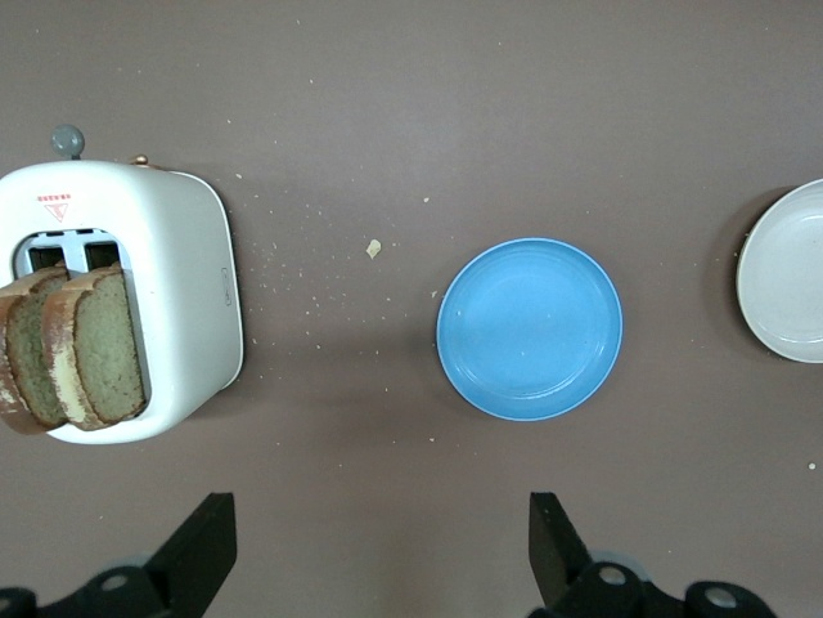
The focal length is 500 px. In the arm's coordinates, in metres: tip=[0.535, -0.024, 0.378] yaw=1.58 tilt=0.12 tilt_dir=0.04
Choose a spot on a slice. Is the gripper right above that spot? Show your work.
Slice: pixel (90, 348)
Where the gripper would land: (404, 300)
Gap right in the picture ~ -0.206 m
Gap up in the picture ~ 0.010 m (as if seen from straight overhead; perspective puts the point's pixel below the landing spot)
Picture right, in the arm's axes = (cos(yaw), sin(yaw)) = (cos(1.58), sin(1.58)) = (-0.009, 1.000)
Picture up, in the arm's axes = (-sin(yaw), cos(yaw)) = (-1.000, -0.009)
Move = gap right * picture right + gap up * picture up = -0.206 * (-0.009, 1.000) + 0.010 * (-1.000, -0.009) = (-0.008, -0.206) m
New position = tip + move = (0.535, -0.024) + (-0.008, -0.206) = (0.527, -0.230) m
Length of the move = sqrt((-0.008)**2 + (-0.206)**2) = 0.206 m
Lined up (within 0.02 m)? 0.206 >= 0.02, so no
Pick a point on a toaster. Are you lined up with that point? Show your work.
Toaster: pixel (86, 215)
Where the gripper would land: (404, 300)
Gap right in the picture ~ -0.230 m
Gap up in the picture ~ 0.097 m
Picture right, in the arm's axes = (cos(yaw), sin(yaw)) = (cos(1.58), sin(1.58)) = (-0.009, 1.000)
Picture up, in the arm's axes = (-sin(yaw), cos(yaw)) = (-1.000, -0.009)
Move = gap right * picture right + gap up * picture up = -0.230 * (-0.009, 1.000) + 0.097 * (-1.000, -0.009) = (-0.095, -0.231) m
New position = tip + move = (0.535, -0.024) + (-0.095, -0.231) = (0.440, -0.255) m
Length of the move = sqrt((-0.095)**2 + (-0.231)**2) = 0.250 m
Lined up (within 0.02 m)? 0.250 >= 0.02, so no
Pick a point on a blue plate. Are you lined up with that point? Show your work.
Blue plate: pixel (530, 321)
Where the gripper would land: (404, 300)
Gap right in the picture ~ 0.137 m
Gap up in the picture ~ -0.025 m
Picture right, in the arm's axes = (cos(yaw), sin(yaw)) = (cos(1.58), sin(1.58)) = (-0.009, 1.000)
Picture up, in the arm's axes = (-sin(yaw), cos(yaw)) = (-1.000, -0.009)
Move = gap right * picture right + gap up * picture up = 0.137 * (-0.009, 1.000) + (-0.025) * (-1.000, -0.009) = (0.024, 0.137) m
New position = tip + move = (0.535, -0.024) + (0.024, 0.137) = (0.559, 0.113) m
Length of the move = sqrt(0.024**2 + 0.137**2) = 0.139 m
Lined up (within 0.02 m)? 0.139 >= 0.02, so no
